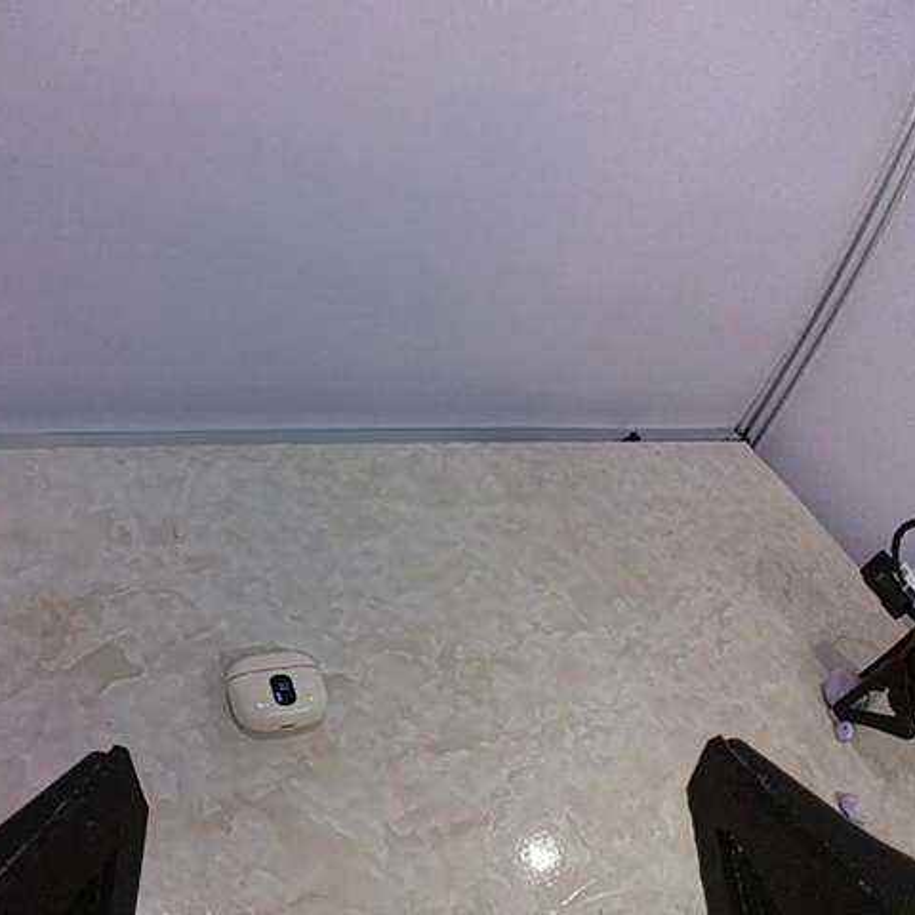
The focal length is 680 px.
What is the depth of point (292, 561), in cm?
44.7
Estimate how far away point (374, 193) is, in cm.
47.2
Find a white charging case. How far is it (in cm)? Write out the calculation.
Pixel: (275, 687)
Opposite edges: (227, 692), (325, 692)
Apparent span = 325 - 227 = 98 px
True span ≈ 5.3 cm
Distance = focal length * true span / apparent span = 680 * 5.3 / 98 = 36.8 cm
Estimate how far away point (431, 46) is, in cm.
40.8
